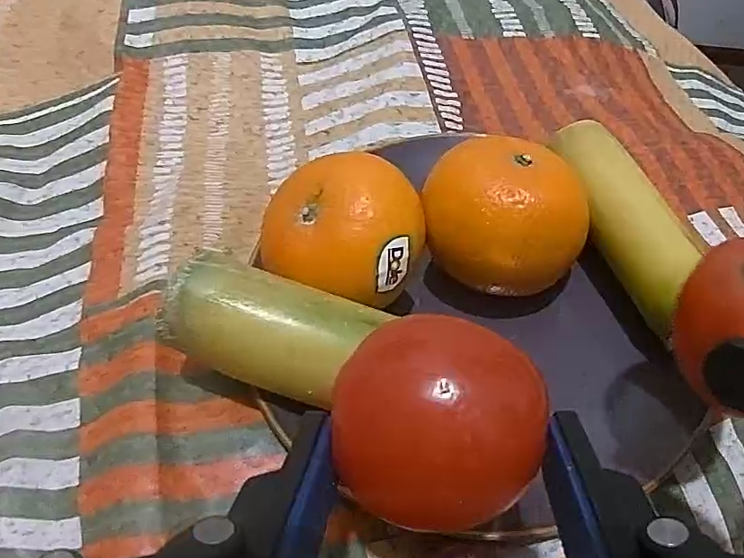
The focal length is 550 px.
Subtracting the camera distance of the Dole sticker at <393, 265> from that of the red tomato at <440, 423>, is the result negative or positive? negative
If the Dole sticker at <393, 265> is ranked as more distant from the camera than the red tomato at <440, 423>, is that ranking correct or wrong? correct
